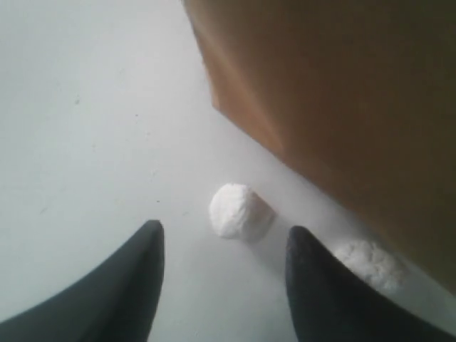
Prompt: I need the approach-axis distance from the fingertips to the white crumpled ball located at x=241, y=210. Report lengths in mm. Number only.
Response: 10

